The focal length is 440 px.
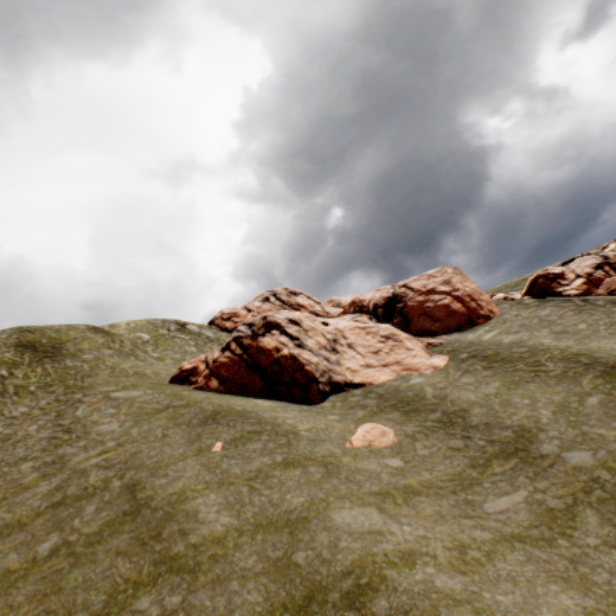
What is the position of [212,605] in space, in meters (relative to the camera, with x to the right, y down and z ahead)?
(-2.52, 7.68, 11.96)

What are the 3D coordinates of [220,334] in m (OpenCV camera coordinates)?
(-10.04, 2.96, 50.26)

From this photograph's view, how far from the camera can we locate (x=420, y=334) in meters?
34.8

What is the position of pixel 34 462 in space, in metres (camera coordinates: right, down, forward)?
(-13.94, 7.81, 22.38)

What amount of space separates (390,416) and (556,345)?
10.9 m

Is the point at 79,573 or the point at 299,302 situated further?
the point at 299,302

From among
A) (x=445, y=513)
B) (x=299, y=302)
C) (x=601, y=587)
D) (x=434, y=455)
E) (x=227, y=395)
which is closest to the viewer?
(x=601, y=587)

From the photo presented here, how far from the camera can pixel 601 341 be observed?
83.1ft

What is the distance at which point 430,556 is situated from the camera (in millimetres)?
13006

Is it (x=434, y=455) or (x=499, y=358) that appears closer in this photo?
(x=434, y=455)

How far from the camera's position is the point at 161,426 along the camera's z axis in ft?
77.9

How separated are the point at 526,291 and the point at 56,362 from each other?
40.9 metres

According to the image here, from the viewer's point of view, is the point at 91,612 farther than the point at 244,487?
No

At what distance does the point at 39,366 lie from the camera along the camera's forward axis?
114 ft

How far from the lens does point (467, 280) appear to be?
37.4m

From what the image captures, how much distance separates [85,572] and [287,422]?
36.5 feet

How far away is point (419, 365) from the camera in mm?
28485

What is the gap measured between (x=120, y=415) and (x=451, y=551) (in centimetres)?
2006

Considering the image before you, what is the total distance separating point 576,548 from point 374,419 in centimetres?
1073

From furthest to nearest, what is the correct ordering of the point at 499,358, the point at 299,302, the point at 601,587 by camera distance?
the point at 299,302 > the point at 499,358 > the point at 601,587

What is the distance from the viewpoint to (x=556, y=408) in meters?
20.3

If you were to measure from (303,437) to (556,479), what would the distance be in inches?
396

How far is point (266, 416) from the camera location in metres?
23.8
